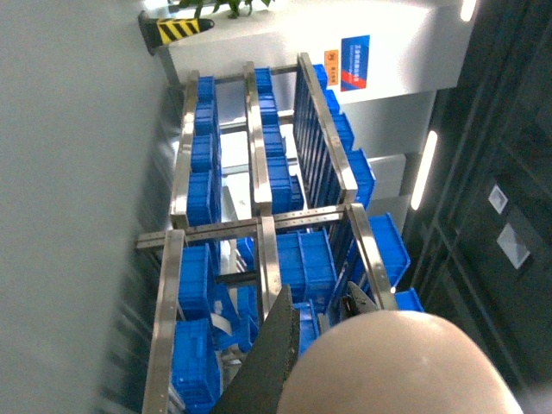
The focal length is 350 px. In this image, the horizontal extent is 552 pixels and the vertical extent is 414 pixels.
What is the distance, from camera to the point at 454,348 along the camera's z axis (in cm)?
7.3

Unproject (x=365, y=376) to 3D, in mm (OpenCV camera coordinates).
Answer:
(16, 33, 70)

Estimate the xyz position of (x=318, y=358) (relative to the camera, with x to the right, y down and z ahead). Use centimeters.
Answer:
(0.7, 3.2, 7.7)

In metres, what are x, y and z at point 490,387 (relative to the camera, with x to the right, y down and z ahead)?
(0.039, 0.033, 0.066)

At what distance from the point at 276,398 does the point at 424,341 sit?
3.4cm

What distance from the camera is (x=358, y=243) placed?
1935mm

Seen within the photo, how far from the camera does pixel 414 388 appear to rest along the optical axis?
0.066 meters

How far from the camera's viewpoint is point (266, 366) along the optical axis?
0.074m

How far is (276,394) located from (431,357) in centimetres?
3.2

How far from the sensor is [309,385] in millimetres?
72

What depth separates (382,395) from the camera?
0.066m

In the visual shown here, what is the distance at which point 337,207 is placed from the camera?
2225 millimetres

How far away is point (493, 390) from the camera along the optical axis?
65 millimetres

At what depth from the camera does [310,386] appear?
0.071m
